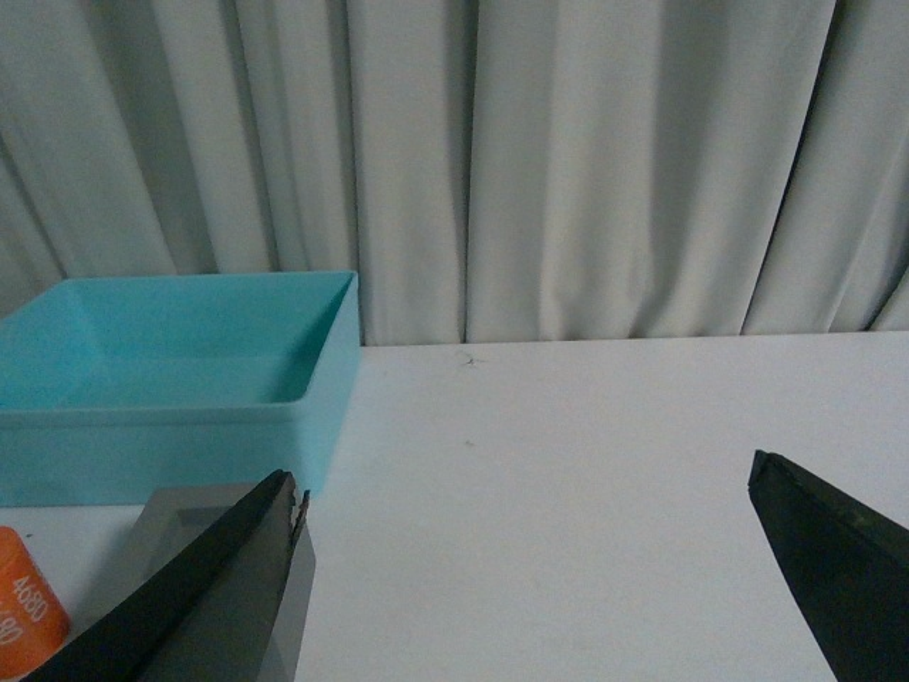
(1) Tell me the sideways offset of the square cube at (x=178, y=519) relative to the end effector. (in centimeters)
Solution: left by 18 centimeters
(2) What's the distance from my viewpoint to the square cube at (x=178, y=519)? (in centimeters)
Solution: 35 centimeters
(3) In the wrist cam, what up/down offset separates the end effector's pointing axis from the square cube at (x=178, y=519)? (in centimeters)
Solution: down by 20 centimeters
